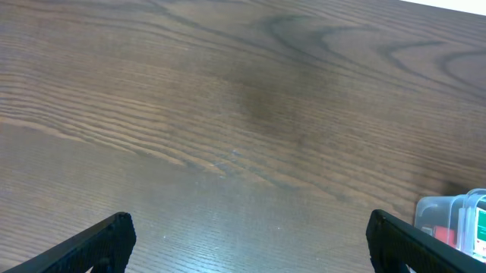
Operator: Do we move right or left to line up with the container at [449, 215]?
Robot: right
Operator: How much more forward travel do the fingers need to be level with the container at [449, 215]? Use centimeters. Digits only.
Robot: 15.4
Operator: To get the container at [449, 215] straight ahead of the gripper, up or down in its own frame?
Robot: down
